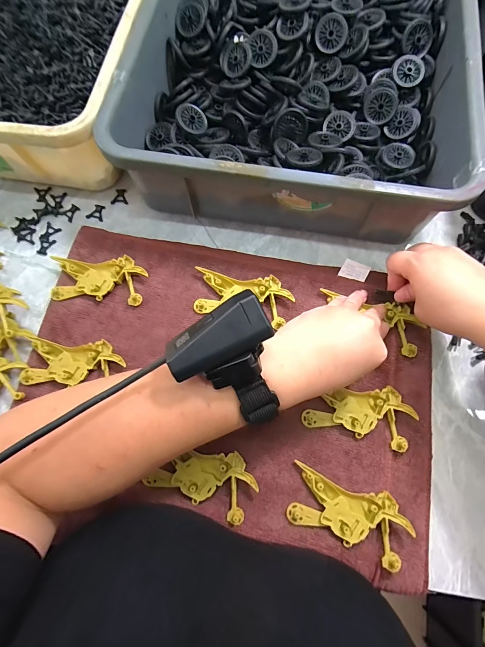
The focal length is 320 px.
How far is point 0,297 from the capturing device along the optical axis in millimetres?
319

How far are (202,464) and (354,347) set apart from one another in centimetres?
17.1

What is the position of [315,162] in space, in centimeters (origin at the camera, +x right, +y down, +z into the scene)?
(7.8, -17.1, 34.0)

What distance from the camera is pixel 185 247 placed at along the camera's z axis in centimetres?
37.1

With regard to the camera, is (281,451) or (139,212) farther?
(139,212)

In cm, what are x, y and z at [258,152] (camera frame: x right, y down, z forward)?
(1.8, -19.2, 35.8)

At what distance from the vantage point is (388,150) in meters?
0.380

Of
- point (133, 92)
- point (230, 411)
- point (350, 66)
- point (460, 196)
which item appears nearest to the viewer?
point (230, 411)

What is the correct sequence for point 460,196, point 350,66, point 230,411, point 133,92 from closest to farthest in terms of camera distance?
1. point 230,411
2. point 460,196
3. point 133,92
4. point 350,66

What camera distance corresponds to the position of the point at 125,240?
0.365 meters

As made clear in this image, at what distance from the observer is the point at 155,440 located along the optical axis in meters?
0.211

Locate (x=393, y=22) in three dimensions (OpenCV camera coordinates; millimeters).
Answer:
(184, -366, 388)

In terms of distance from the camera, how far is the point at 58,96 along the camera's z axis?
0.388 meters

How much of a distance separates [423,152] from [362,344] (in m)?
0.274

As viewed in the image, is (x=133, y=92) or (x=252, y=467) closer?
(x=252, y=467)

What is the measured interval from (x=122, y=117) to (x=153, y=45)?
0.365 feet

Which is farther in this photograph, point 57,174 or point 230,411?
point 57,174

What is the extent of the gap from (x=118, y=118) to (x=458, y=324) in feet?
1.189

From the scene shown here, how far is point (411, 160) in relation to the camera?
376 millimetres

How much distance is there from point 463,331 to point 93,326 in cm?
33.8

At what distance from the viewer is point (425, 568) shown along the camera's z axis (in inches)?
10.83

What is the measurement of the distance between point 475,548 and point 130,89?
548 mm

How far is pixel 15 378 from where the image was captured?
1.067 feet
